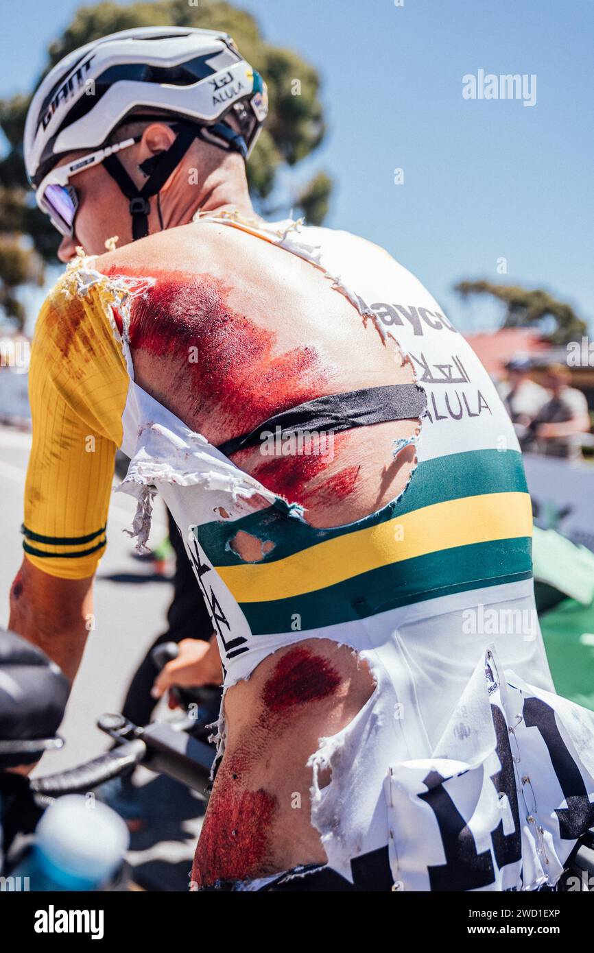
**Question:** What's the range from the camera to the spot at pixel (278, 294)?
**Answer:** 90.5cm.

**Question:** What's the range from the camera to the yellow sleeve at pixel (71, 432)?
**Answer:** 97.7cm.

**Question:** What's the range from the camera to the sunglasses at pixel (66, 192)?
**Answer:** 118.5cm.

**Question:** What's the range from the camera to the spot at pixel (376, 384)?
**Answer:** 89.4cm.

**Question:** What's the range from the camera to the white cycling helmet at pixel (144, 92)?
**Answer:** 112.4cm.

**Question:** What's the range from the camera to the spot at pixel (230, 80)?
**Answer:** 117.5cm.

